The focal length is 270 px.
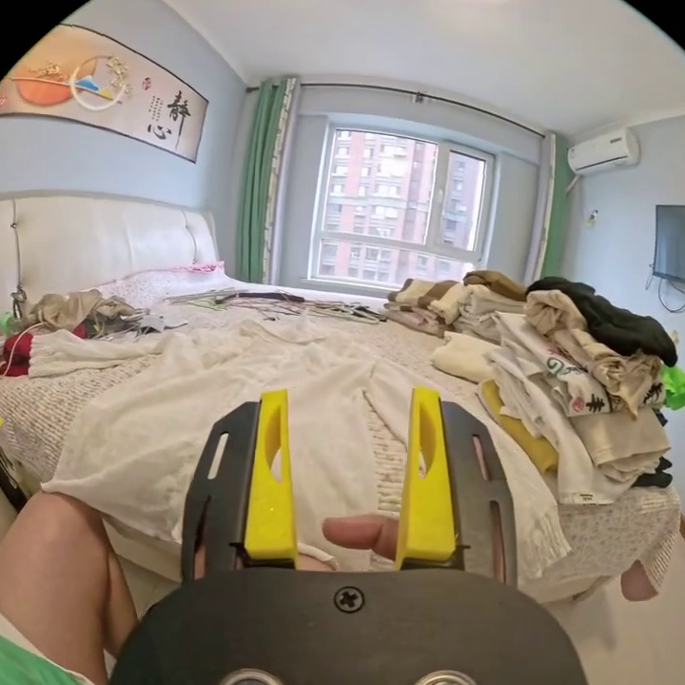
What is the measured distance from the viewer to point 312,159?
8.340 ft

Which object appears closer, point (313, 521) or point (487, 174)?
point (313, 521)

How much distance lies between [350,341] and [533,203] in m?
3.13

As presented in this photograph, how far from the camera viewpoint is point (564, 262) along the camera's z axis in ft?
7.59

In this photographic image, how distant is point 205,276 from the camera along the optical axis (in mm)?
1846

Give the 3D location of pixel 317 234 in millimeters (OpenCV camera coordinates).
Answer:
(-273, -1181, 2835)

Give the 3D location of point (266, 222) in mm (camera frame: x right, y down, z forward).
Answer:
(-740, -1212, 2511)

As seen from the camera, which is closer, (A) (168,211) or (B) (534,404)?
(B) (534,404)

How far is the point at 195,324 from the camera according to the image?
0.97m

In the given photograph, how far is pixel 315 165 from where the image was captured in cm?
255.4

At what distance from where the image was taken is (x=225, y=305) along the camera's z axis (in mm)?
1317

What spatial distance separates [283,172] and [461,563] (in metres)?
3.08

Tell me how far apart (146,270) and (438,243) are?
2.72m

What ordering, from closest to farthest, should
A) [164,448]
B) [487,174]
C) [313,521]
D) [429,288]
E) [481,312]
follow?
[313,521] < [164,448] < [481,312] < [429,288] < [487,174]

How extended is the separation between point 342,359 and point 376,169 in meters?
2.81

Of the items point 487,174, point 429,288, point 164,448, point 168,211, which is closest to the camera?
point 164,448

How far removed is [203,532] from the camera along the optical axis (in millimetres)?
53

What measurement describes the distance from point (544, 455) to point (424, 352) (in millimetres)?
595

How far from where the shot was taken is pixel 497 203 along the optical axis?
251.8cm

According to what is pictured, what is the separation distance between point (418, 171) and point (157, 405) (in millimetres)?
3218

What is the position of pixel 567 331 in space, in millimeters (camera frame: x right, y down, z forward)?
(403, -39, 383)

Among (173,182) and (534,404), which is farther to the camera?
(173,182)

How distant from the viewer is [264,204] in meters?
2.46
